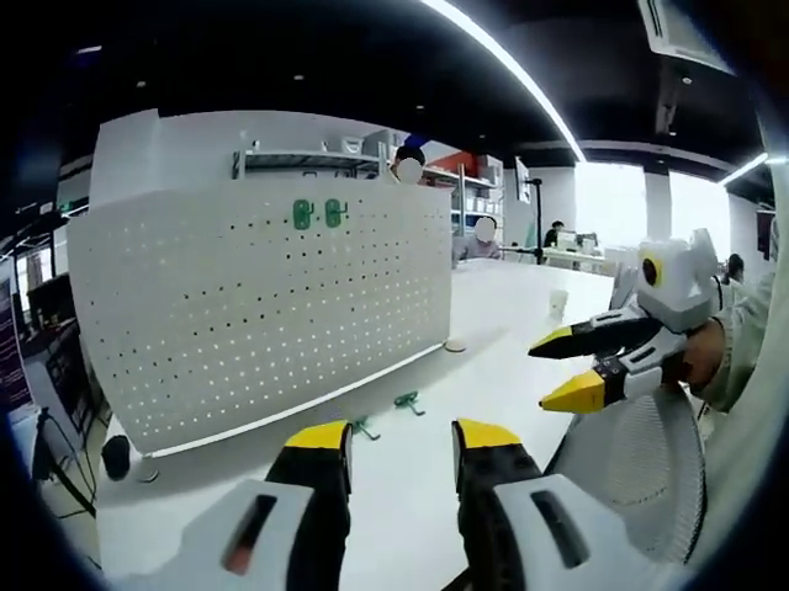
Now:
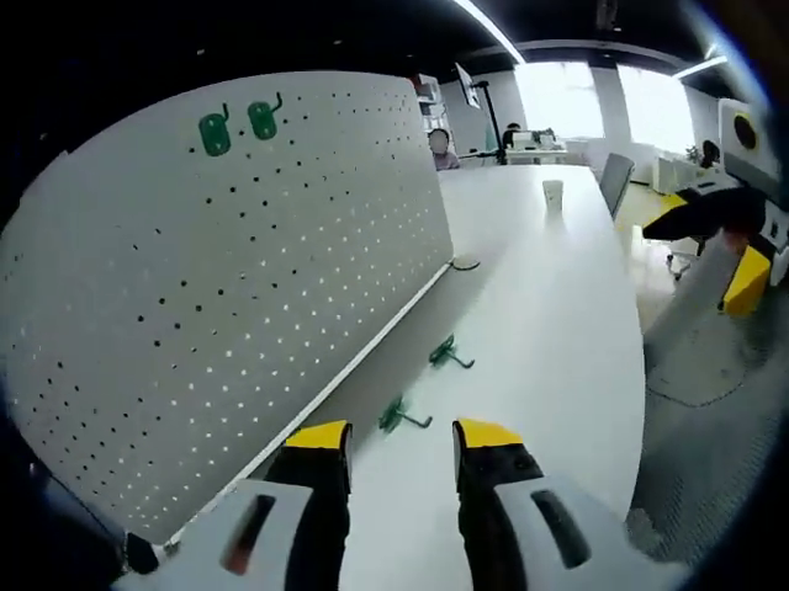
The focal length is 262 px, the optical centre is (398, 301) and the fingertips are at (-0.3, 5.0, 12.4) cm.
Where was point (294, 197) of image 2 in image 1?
[340, 270]
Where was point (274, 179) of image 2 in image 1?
[331, 254]
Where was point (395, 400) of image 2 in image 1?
[360, 418]
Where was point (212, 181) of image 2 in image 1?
[293, 245]
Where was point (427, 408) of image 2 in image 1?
[379, 429]
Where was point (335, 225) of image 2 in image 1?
[361, 295]
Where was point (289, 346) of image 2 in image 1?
[292, 365]
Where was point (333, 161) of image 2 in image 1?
[372, 251]
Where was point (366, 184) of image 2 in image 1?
[391, 271]
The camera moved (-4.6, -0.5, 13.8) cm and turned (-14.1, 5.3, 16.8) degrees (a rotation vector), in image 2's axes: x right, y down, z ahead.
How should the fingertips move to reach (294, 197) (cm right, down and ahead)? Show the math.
Match in image 1: (340, 270)
Lens distortion: too large to triangulate
Estimated depth ≈ 23.2 cm
Right of the camera ≈ -10.5 cm
Down from the camera ≈ -10.4 cm
From the fingertips = (right, down, depth) - fingertips = (-10.5, -10.4, 23.2) - (-0.3, 5.0, 12.4) = (-10.2, -15.4, 10.8) cm
If I closed now, would that point be between the fingertips? no
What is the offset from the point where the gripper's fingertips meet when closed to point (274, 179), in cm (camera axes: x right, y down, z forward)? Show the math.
Match in image 1: (331, 254)
Lens distortion: too large to triangulate
Estimated depth ≈ 20.9 cm
Right of the camera ≈ -11.8 cm
Down from the camera ≈ -11.6 cm
From the fingertips = (right, down, depth) - fingertips = (-11.8, -11.6, 20.9) - (-0.3, 5.0, 12.4) = (-11.5, -16.6, 8.5) cm
If I closed now, would that point be between the fingertips? no
